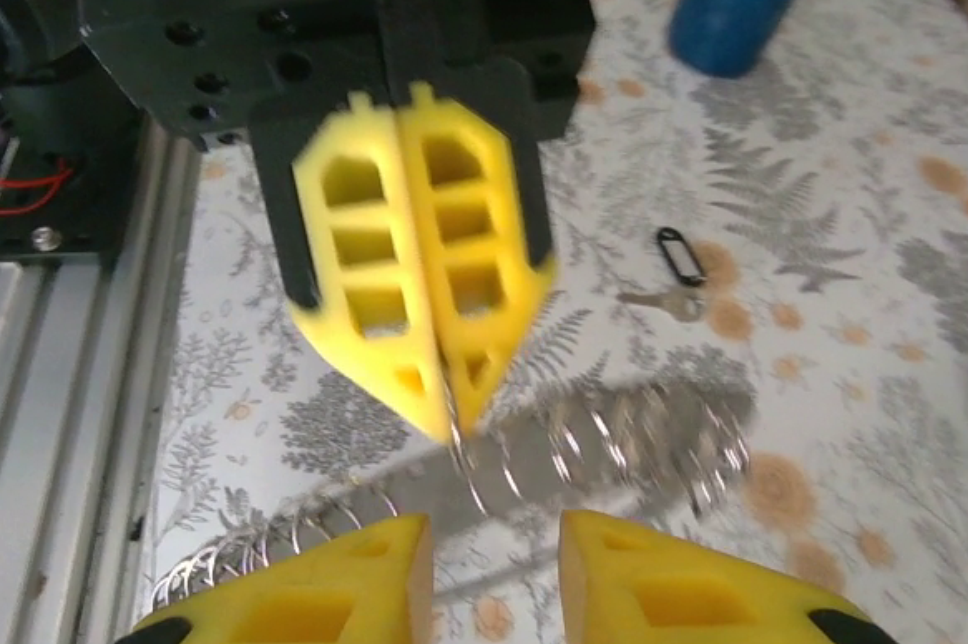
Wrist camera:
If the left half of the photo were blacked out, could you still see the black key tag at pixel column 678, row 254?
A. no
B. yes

B.

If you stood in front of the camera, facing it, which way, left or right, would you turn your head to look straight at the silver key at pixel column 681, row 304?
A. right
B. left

B.

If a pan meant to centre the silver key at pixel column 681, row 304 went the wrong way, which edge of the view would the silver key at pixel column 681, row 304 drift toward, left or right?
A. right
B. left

A.

